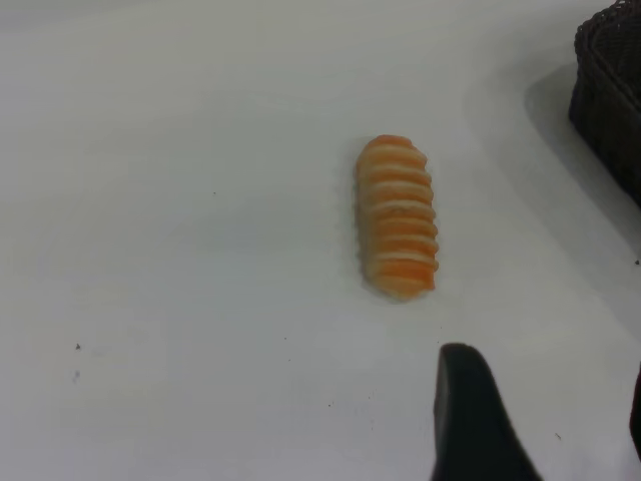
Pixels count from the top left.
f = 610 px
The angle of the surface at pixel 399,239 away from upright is 80°.
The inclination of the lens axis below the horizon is 64°.
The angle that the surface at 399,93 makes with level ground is 0°.
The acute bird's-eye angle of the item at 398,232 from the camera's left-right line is 88°.
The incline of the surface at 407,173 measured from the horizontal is 13°.
